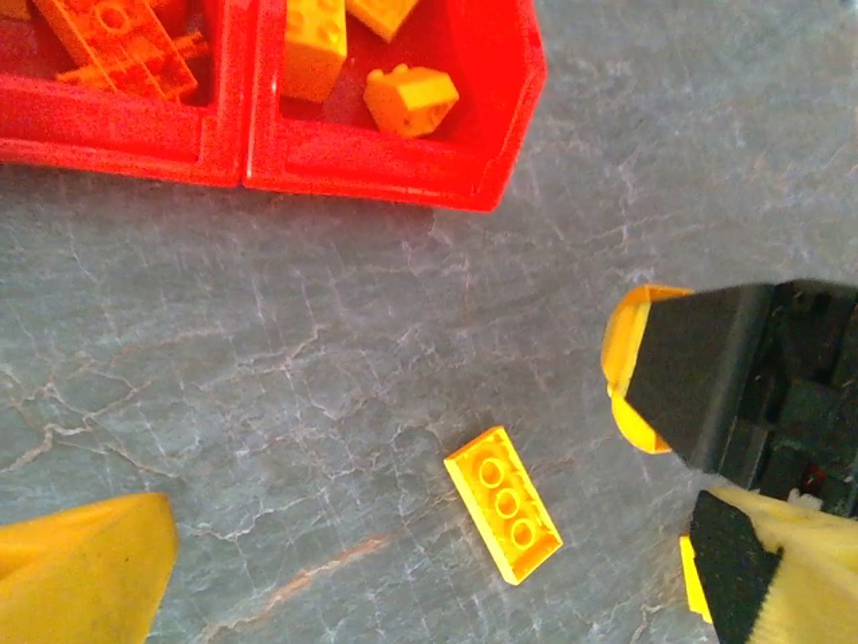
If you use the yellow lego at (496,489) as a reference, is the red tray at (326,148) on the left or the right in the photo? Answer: left
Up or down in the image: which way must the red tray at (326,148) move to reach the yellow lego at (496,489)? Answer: down
